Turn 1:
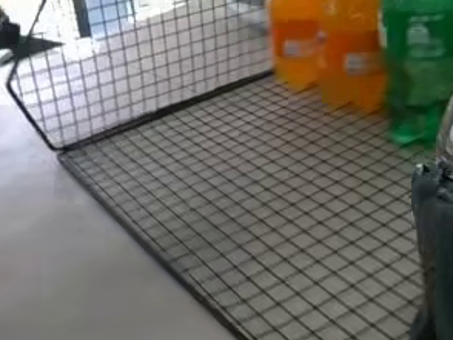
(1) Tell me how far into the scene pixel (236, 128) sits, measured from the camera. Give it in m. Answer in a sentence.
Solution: That's 0.480 metres.
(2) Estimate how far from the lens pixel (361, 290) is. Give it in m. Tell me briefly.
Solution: Close to 0.320 metres.
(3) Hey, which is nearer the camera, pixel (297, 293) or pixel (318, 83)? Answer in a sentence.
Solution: Pretty sure it's pixel (297, 293).
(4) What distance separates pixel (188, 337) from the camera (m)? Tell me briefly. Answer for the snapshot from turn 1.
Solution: About 0.300 metres.
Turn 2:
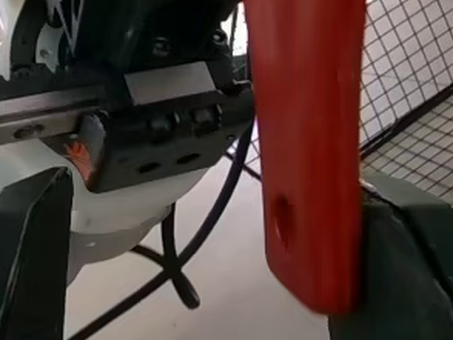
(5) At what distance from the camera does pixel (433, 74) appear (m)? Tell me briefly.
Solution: Close to 0.480 metres.
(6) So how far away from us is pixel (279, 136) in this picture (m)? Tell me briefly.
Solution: 0.072 metres.
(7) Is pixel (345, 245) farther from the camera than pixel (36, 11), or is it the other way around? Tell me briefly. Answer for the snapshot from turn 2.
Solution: Pixel (36, 11), by depth.
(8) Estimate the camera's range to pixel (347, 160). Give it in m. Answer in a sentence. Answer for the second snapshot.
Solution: Its depth is about 0.069 metres.
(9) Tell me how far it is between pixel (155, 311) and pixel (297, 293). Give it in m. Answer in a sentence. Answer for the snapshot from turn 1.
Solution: It comes to 0.071 metres.
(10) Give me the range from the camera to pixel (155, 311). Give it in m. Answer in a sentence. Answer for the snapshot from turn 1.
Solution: It's about 0.315 metres away.
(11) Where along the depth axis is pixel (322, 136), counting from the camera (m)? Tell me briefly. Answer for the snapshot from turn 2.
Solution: Maybe 0.067 metres.
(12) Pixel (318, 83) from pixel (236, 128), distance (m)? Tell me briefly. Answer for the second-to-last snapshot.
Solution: Roughly 0.085 metres in a straight line.
